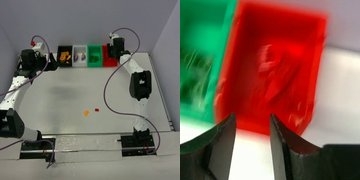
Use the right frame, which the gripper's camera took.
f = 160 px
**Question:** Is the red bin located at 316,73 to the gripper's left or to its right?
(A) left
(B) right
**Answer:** (B) right

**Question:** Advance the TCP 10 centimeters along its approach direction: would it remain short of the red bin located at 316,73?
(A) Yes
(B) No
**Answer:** (B) No

